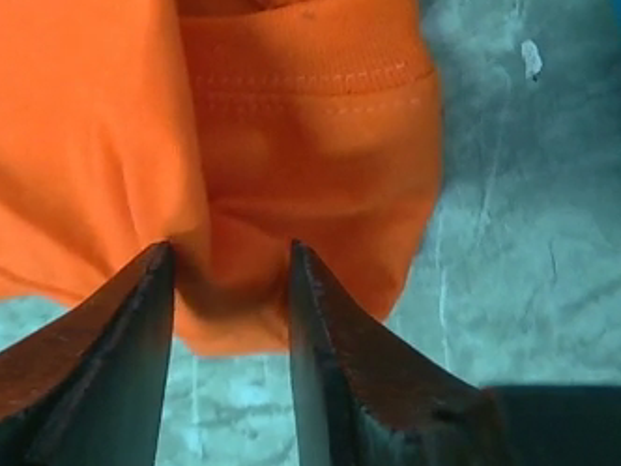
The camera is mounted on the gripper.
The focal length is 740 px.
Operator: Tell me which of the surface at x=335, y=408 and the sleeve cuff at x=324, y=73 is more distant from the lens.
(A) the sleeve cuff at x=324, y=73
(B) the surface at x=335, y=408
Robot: A
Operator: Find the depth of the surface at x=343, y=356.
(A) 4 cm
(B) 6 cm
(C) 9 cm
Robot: C
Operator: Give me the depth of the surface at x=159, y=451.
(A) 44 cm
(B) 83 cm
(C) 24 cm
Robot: C
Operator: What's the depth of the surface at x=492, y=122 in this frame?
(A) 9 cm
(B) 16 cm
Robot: B
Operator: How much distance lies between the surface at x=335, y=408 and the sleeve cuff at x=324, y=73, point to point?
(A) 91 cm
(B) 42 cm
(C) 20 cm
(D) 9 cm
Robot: D
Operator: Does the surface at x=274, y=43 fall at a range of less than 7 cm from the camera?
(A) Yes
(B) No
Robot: B
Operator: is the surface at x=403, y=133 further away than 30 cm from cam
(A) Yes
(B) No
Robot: B
